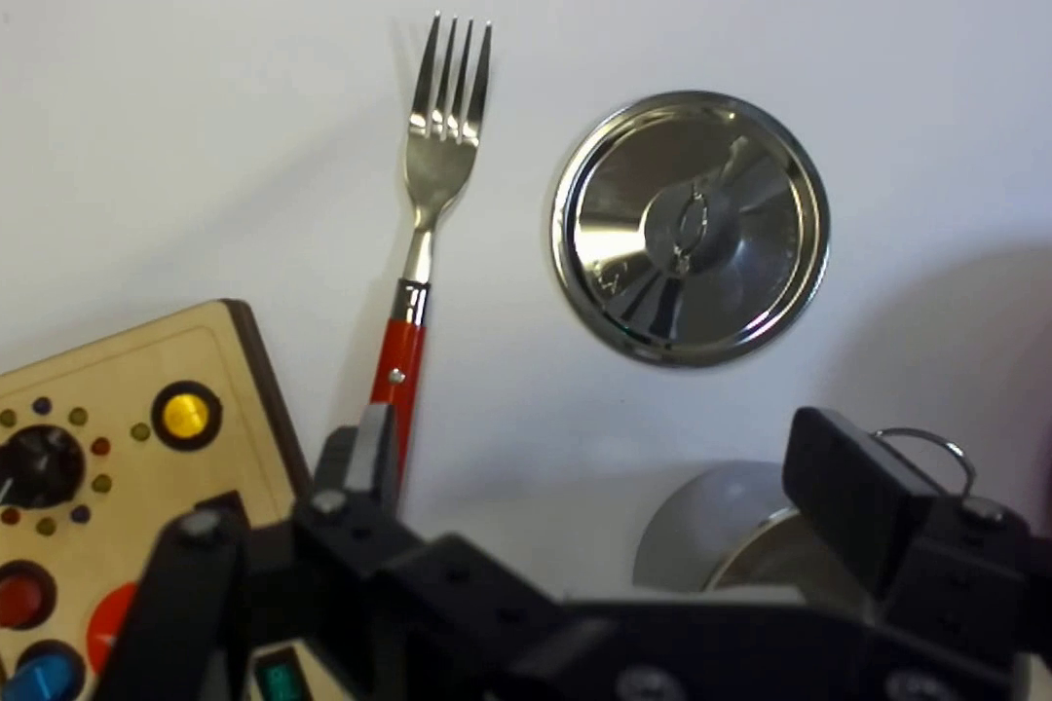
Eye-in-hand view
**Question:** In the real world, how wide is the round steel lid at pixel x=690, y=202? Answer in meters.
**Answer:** 0.099

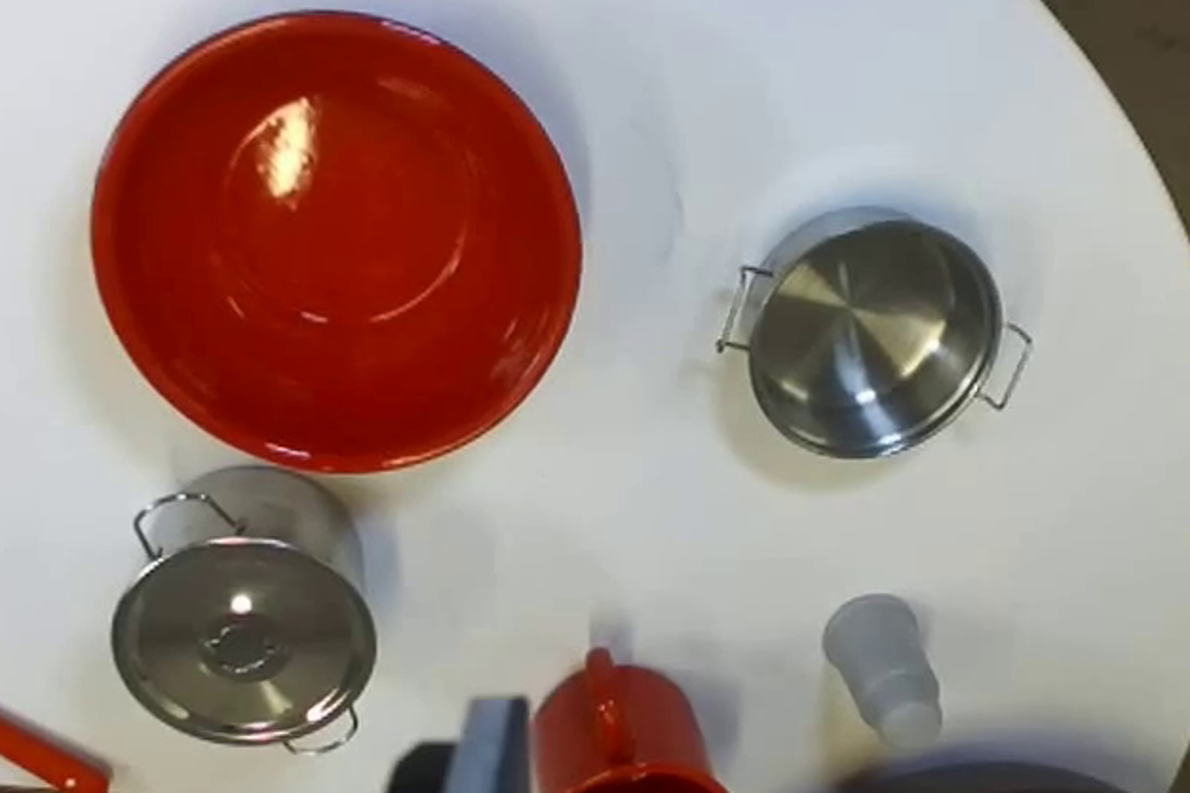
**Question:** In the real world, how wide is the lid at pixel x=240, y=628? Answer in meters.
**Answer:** 0.098

